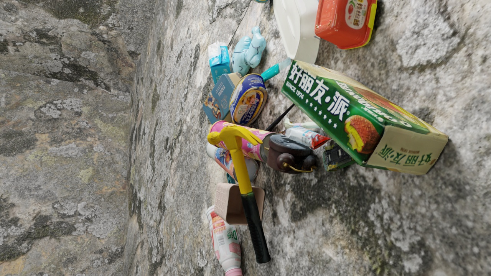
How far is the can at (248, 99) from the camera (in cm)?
87.9
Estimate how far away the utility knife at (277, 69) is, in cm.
80.6
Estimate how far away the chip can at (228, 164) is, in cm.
93.8
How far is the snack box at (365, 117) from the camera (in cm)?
51.2
